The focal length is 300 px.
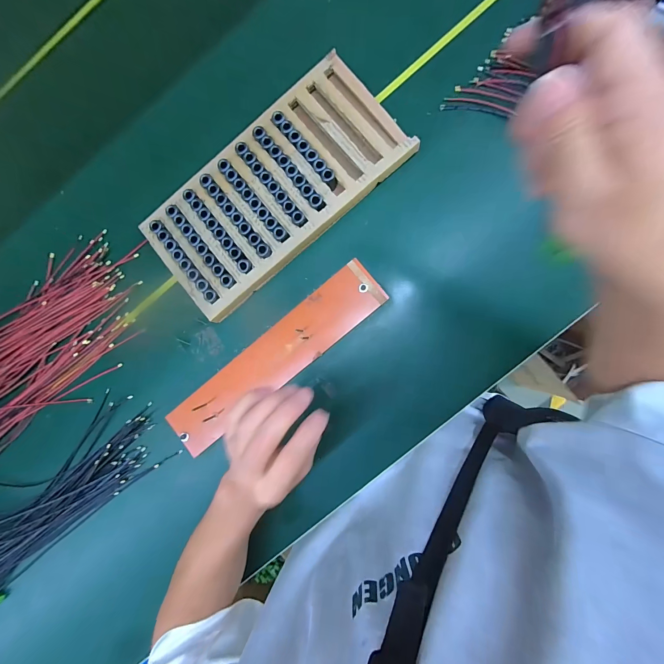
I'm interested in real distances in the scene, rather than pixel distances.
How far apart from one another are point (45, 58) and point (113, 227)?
290 mm

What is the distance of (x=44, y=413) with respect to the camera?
0.451 m

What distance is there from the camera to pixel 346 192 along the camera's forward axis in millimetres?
386

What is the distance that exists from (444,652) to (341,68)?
583 millimetres

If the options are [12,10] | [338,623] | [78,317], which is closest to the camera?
[338,623]

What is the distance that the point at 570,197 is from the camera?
173mm

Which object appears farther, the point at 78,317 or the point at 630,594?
the point at 78,317

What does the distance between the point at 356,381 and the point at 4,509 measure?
1.917 feet

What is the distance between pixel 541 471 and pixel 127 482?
0.518 meters

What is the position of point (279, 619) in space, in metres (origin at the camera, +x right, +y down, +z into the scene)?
(-0.050, 0.273, 0.281)

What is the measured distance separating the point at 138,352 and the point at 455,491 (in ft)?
1.492

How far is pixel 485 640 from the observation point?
0.160 metres

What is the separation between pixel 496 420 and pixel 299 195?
1.273ft

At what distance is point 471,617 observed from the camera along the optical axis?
0.567ft

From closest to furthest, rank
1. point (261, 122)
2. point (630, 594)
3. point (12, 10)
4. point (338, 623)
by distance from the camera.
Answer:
point (630, 594), point (338, 623), point (261, 122), point (12, 10)

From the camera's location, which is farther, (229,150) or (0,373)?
(0,373)

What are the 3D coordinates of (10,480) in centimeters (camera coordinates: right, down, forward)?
(-50.4, 23.3, 46.4)

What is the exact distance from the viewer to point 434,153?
0.417 meters

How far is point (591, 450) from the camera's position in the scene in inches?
9.08

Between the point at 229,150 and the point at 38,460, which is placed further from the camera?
the point at 38,460

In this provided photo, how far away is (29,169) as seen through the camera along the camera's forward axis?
738mm

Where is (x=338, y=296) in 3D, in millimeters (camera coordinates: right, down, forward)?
(9, -48, 399)

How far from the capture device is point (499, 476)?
281 millimetres
